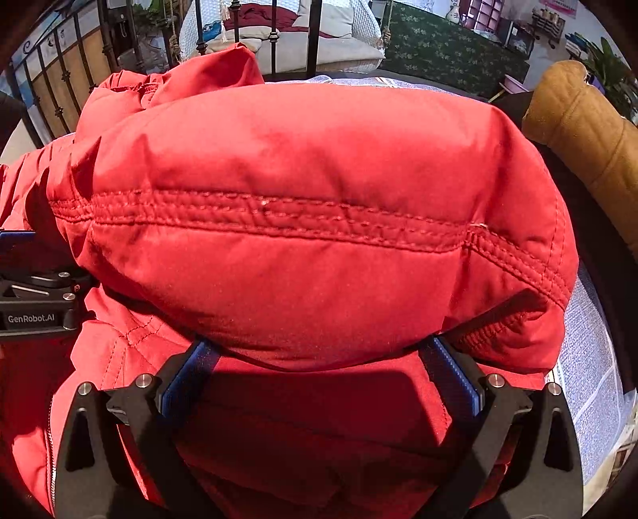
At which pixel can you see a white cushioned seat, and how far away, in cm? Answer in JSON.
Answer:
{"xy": [345, 51], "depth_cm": 94.5}

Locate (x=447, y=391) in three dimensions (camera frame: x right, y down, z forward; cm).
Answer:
(5.0, 5.1, 7.5)

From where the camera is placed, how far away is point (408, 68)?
1.638 metres

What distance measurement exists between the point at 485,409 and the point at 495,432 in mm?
12

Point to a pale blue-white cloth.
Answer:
[589, 383]

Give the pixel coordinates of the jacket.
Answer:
(319, 208)

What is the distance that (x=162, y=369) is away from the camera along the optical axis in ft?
0.222

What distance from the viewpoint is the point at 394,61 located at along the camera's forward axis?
1578 millimetres

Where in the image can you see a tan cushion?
(586,135)

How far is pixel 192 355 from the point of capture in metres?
0.079

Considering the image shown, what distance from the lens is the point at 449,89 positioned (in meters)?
1.729

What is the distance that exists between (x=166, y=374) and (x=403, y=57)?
249.9 centimetres

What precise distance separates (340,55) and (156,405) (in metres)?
1.424

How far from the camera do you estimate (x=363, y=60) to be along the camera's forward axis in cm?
96.9

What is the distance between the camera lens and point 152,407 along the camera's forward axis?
2.04 inches

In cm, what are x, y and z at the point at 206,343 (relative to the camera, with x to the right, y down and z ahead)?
(-4.4, 3.3, 8.6)

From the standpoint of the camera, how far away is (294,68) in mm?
977
